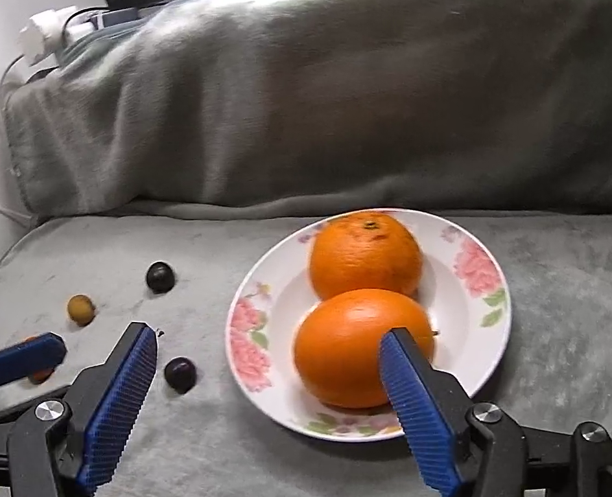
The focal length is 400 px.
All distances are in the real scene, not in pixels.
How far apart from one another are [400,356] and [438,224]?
19.2 centimetres

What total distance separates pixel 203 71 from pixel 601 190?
355 mm

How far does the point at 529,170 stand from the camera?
282 millimetres

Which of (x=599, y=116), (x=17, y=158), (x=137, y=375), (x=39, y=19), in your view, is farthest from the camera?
(x=17, y=158)

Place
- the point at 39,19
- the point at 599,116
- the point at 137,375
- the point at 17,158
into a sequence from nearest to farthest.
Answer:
the point at 137,375 < the point at 599,116 < the point at 39,19 < the point at 17,158

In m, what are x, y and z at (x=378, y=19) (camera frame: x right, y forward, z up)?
(0.054, 0.242, 0.158)

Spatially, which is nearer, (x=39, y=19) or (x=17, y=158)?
(x=39, y=19)

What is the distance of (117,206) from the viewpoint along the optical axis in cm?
45.7

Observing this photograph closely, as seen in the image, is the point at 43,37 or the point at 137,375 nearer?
the point at 137,375

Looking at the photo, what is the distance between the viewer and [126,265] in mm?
385

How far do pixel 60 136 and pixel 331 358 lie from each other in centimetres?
42.8

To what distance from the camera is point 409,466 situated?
18.6cm

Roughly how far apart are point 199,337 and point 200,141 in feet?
0.63

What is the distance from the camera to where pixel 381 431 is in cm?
18.1

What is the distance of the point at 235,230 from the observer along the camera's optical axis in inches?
15.13

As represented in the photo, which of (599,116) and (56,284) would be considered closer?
(599,116)

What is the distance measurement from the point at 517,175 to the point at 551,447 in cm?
26.7

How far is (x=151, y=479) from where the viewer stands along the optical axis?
0.678 feet

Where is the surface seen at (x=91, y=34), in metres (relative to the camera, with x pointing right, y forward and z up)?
(-0.216, 0.323, 0.219)

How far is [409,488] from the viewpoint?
0.578 feet

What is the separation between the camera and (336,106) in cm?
29.6

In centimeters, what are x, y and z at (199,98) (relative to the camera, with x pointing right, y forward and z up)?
(-9.5, 33.5, 13.7)

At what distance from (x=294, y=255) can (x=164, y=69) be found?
7.90 inches
